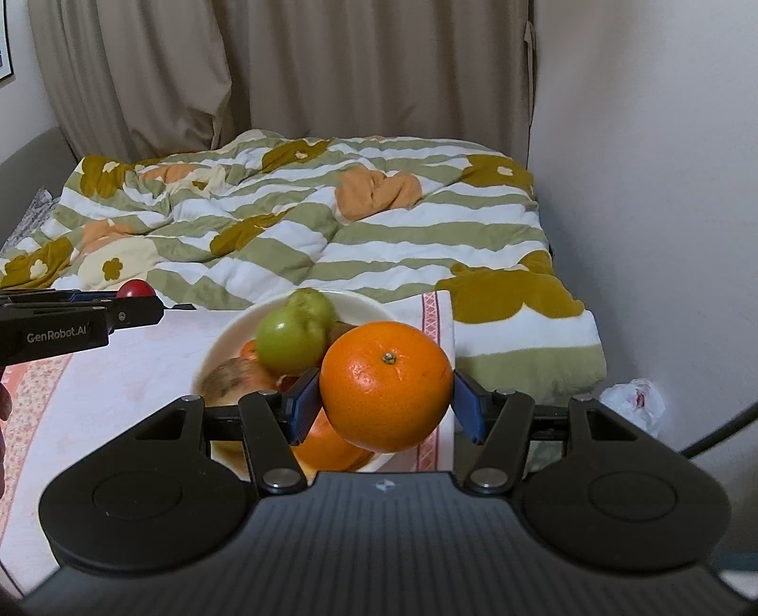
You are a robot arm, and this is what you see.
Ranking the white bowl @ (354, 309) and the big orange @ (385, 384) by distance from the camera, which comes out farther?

white bowl

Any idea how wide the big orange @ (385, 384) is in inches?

1.9

